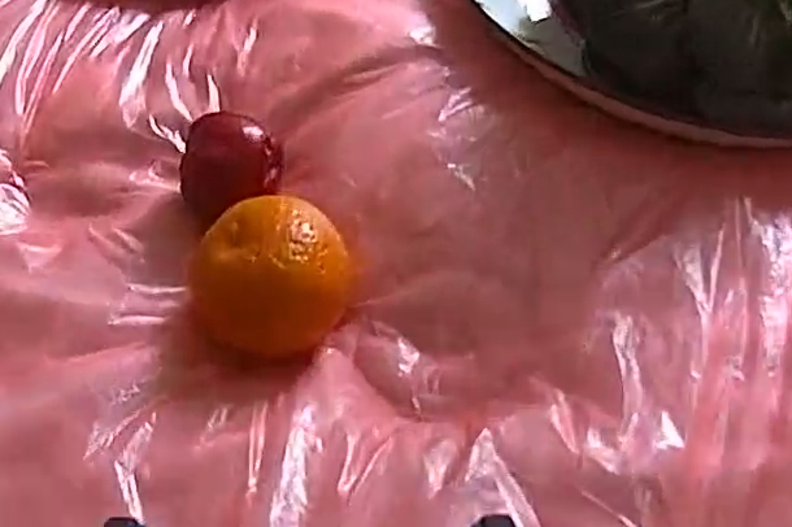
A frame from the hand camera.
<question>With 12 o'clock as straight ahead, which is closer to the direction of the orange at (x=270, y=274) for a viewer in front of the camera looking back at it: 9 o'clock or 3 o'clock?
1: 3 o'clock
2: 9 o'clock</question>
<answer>1: 3 o'clock</answer>
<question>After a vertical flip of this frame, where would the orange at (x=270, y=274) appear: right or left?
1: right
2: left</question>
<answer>2: left</answer>
